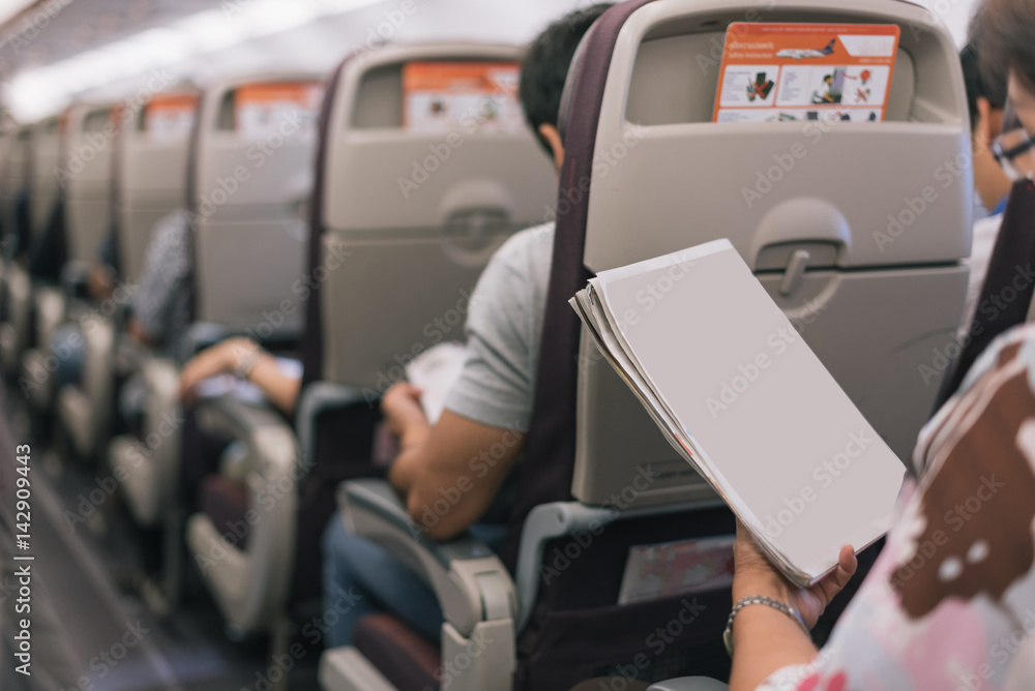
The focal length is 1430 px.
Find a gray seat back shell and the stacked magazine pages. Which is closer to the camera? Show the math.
Gray seat back shell: pixel (417, 220), depth ~ 233.5 cm
Stacked magazine pages: pixel (745, 404), depth ~ 145.4 cm
Compare the depths: 145.4 < 233.5
Closer to the camera: stacked magazine pages
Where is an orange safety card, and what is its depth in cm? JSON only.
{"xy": [805, 71], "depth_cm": 163.5}
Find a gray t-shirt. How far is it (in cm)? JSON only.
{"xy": [505, 333], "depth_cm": 177.4}
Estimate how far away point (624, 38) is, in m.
1.58
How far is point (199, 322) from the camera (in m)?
2.89
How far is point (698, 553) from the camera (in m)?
1.82
